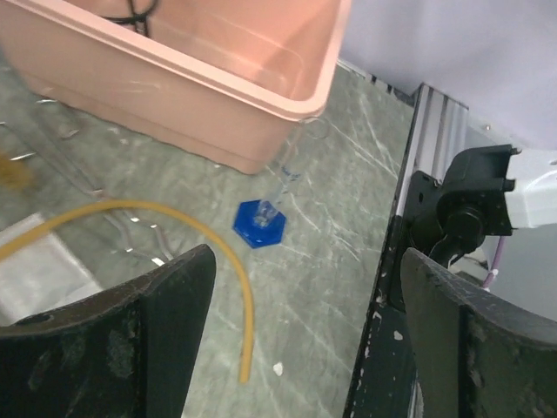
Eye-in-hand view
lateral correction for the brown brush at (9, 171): left
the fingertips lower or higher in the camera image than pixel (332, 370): higher
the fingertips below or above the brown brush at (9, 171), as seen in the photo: below
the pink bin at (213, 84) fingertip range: 187mm
